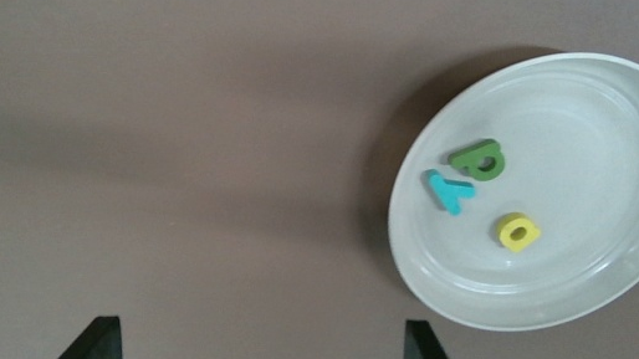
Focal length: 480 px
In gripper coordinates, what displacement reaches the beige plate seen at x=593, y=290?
22.2 centimeters to the right, 5.6 centimeters down, 16.7 centimeters forward.
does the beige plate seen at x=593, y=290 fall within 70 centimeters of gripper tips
Yes.
